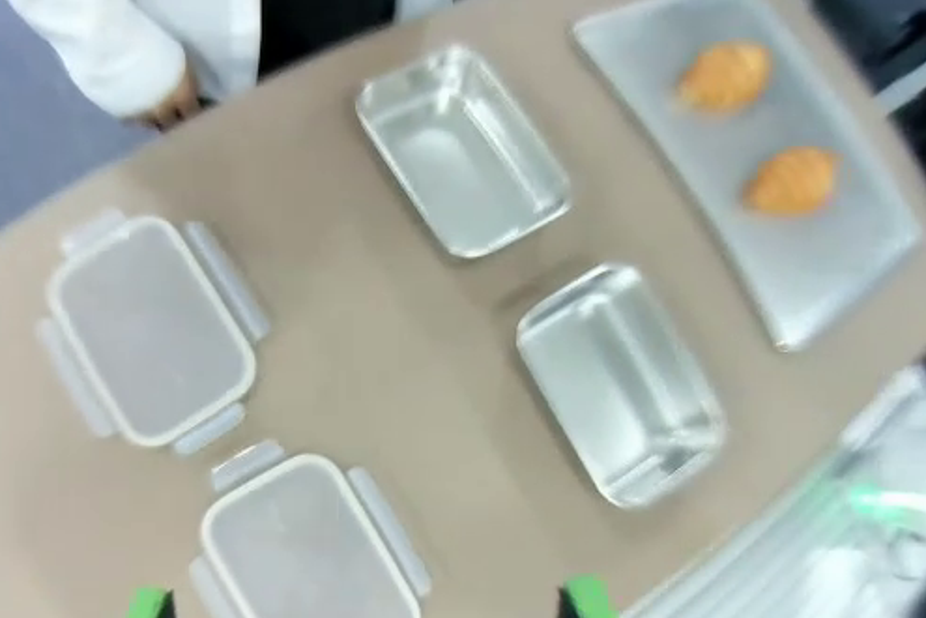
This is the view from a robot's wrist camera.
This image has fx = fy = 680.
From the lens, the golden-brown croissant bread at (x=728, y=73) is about 58.4 centimeters away.
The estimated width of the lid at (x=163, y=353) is 13.4 centimeters.
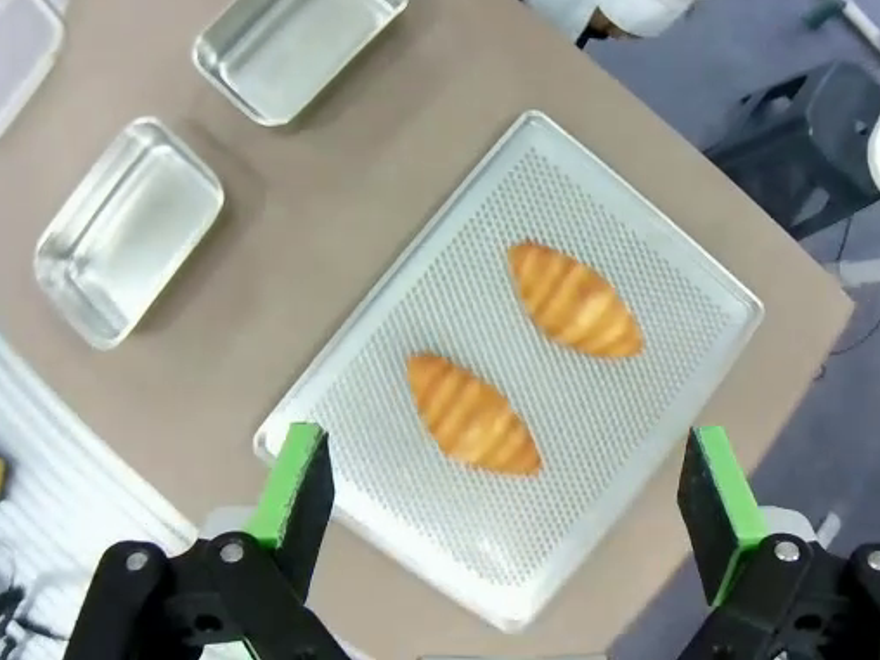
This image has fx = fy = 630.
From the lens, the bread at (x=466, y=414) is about 50.5 centimeters away.
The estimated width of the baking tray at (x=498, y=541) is 40.9 centimeters.
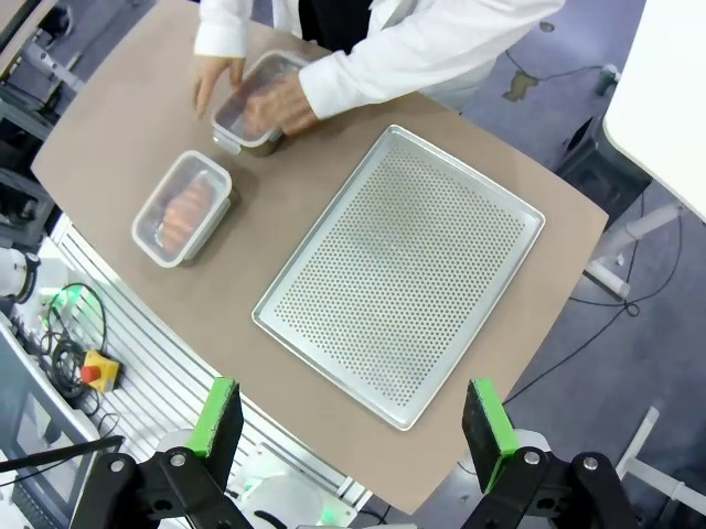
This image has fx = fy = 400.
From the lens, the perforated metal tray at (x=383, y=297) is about 61.7 centimeters away.
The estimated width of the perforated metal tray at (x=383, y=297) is 30.8 centimeters.
